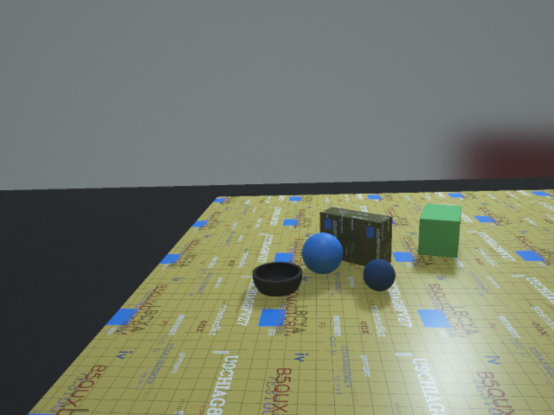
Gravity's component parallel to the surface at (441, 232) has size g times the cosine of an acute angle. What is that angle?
0 deg

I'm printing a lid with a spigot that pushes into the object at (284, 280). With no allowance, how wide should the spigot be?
5.7 cm

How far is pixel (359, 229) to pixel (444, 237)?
13.0 cm

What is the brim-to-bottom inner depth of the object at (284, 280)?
1.8 cm

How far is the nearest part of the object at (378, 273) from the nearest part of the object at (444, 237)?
12.0 cm

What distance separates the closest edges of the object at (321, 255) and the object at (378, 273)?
4.0 cm

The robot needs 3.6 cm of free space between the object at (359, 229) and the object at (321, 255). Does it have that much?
Nope

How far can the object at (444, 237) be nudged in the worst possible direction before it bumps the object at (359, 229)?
5.3 cm

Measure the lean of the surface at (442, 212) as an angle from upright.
90 deg

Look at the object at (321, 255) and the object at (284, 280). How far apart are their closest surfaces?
1.5 cm

